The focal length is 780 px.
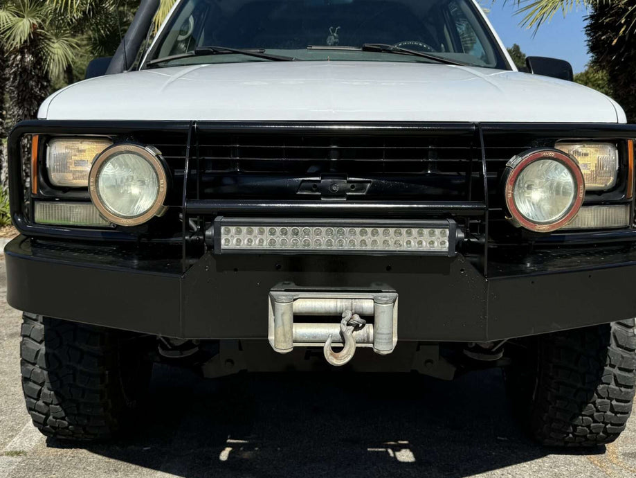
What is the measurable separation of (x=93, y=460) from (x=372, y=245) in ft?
5.16

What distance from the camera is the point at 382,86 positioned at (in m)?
2.61

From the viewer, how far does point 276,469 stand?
3022 millimetres

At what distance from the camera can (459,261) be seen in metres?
2.30

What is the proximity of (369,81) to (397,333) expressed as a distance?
35.6 inches

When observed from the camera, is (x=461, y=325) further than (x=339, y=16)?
No

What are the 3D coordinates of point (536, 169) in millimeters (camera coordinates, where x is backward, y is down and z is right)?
(-2368, -213, 669)

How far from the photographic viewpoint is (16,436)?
3322 millimetres

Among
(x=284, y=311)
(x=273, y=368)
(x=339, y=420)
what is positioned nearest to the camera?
(x=284, y=311)

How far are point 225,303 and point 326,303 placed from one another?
30 cm

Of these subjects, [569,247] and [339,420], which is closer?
[569,247]

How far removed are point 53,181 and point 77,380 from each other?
2.60 ft

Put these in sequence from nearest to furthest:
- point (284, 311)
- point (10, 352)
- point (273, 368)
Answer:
point (284, 311) < point (273, 368) < point (10, 352)

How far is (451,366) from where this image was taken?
279 centimetres

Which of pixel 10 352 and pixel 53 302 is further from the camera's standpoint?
pixel 10 352

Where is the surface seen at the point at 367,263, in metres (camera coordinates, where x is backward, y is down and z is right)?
(-2.31, 0.07, 0.15)

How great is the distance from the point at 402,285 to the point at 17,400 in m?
2.27

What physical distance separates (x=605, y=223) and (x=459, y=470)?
111 cm

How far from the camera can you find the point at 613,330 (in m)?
2.92

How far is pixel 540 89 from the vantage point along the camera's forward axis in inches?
108

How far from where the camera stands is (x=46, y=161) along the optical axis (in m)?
2.57

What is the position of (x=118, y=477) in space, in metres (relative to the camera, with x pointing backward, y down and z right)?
(-2.95, 0.88, -0.74)

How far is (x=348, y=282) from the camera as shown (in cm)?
232
